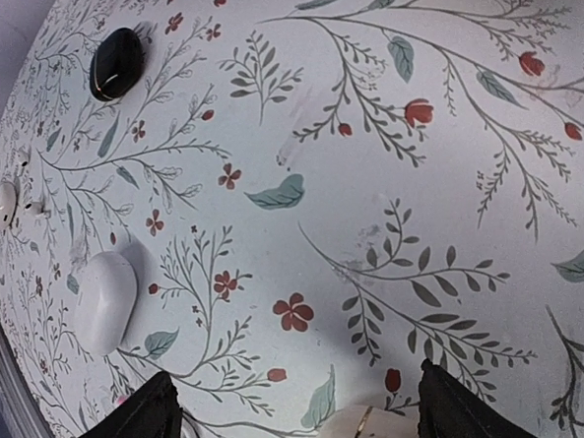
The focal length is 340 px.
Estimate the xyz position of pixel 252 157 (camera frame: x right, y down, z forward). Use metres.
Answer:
(-0.018, -0.027, 0.149)

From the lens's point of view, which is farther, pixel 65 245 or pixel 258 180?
pixel 65 245

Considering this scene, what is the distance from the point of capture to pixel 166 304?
6.46 inches

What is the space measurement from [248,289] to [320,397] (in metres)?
0.055

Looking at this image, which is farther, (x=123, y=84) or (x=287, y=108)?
(x=123, y=84)

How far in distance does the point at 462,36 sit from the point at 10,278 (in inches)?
17.69

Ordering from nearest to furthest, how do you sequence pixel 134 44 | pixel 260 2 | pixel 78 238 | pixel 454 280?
pixel 454 280 < pixel 260 2 < pixel 134 44 < pixel 78 238

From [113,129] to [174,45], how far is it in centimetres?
7.1

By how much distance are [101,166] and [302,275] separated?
165 millimetres

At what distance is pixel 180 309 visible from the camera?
0.523ft

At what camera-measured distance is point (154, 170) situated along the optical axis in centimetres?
17.9

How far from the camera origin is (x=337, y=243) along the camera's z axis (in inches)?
5.03

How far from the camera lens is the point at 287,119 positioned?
0.144 metres

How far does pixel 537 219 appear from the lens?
96 millimetres

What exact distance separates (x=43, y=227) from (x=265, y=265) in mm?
234

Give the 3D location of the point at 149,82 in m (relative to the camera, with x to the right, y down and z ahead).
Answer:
(-0.093, -0.089, 0.193)

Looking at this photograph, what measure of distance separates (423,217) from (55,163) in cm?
29.3

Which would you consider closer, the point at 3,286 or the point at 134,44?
the point at 134,44

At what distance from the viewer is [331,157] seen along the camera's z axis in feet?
0.435

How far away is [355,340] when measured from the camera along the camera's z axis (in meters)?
0.120

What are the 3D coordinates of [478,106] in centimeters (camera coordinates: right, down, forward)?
(7.0, -4.2, 10.8)

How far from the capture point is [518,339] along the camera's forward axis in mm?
94

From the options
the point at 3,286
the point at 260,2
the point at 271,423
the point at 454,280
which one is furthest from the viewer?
the point at 3,286
